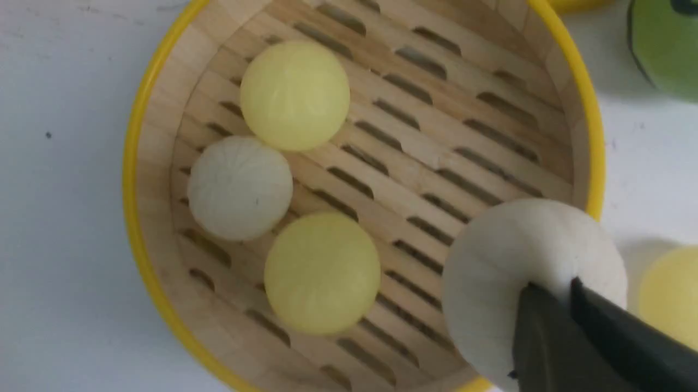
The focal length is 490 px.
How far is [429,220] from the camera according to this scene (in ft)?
0.812

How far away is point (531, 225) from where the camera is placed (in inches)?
4.39

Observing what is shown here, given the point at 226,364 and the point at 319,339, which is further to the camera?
the point at 319,339

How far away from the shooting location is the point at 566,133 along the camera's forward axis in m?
0.238

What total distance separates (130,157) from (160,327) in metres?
0.111

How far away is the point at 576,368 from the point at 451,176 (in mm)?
174

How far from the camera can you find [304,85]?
232mm

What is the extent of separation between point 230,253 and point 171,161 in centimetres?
5.9

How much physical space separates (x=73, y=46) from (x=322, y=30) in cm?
18.0

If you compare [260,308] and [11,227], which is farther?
[11,227]

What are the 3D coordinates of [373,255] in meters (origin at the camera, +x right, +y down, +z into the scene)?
(0.007, 0.024, 0.232)

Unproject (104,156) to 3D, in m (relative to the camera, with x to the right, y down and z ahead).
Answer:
(-0.162, -0.031, 0.315)

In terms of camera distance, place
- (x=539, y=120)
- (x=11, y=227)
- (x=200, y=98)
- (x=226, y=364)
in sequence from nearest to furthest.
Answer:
(x=226, y=364) → (x=539, y=120) → (x=200, y=98) → (x=11, y=227)

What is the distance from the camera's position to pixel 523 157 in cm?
24.3

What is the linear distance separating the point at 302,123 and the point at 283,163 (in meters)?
0.022

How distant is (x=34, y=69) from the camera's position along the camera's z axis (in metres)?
0.333

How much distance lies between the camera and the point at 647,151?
26.0 centimetres

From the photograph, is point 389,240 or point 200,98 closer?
point 389,240

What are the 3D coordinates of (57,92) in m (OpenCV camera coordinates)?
(-0.199, -0.074, 0.328)

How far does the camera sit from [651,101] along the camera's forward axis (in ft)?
0.864

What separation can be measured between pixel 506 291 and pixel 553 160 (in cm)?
14.8

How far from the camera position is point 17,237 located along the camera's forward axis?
31.9 centimetres

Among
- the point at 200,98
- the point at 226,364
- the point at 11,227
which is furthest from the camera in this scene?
the point at 11,227
